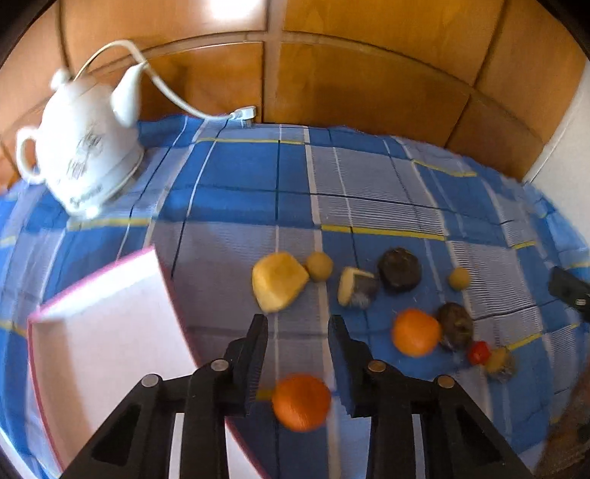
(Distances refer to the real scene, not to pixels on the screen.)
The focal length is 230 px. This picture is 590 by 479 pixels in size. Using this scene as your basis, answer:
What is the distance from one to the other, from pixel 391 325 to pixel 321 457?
5.03 inches

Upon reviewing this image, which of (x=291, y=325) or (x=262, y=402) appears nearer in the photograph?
(x=262, y=402)

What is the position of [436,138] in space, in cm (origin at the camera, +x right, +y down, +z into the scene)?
(29.6, -22.0, 39.7)

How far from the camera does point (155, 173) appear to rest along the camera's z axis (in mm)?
266

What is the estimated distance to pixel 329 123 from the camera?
1.264ft

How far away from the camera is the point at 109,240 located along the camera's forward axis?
199 millimetres

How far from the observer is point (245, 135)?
324mm

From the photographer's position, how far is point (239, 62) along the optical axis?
0.912 feet

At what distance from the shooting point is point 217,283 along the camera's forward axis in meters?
0.188

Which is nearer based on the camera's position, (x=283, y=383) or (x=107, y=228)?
(x=283, y=383)

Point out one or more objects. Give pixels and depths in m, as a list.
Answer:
- white tray (108,337): 0.142 m

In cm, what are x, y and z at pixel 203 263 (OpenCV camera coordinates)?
(-8.2, 2.1, 19.7)

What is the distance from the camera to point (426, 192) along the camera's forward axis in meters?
0.297

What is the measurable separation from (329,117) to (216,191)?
25.6cm

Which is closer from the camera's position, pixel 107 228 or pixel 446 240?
pixel 107 228

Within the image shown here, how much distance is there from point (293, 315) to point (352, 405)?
4.91 inches

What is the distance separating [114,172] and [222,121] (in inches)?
7.91

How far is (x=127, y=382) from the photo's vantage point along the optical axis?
12.4 cm
